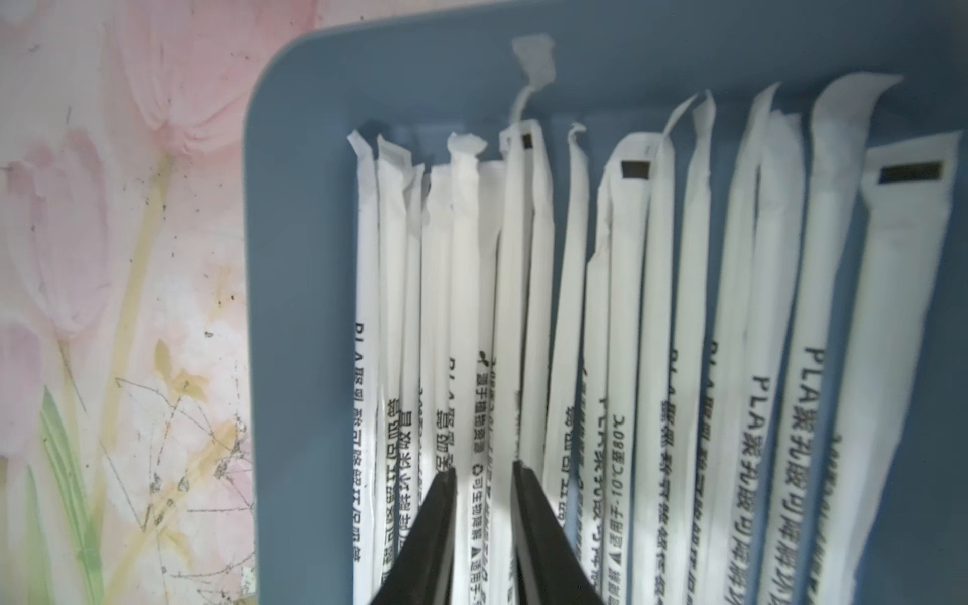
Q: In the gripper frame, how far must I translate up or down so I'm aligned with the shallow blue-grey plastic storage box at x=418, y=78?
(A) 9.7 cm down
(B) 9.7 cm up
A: (B) 9.7 cm up
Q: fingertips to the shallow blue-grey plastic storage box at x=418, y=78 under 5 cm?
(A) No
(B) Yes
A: (A) No
